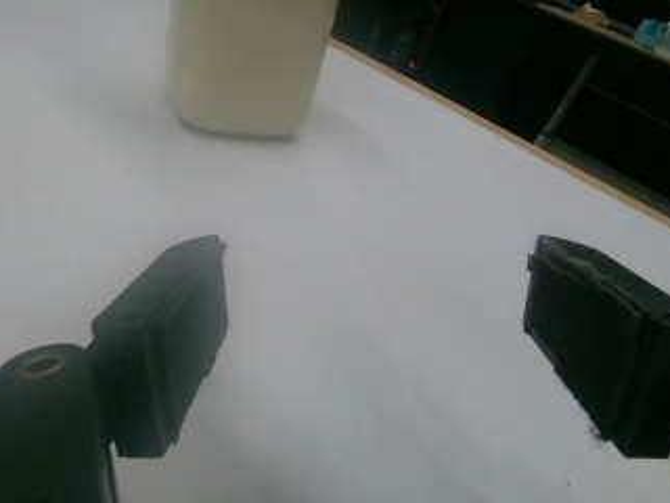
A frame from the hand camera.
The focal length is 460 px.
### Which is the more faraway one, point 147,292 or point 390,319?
Point 390,319.

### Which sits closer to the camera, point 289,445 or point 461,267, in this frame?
Point 289,445.

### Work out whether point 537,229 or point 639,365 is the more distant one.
Point 537,229.

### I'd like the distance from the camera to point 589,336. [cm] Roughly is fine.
8 cm.

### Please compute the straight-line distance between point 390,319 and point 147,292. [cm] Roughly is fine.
13 cm.

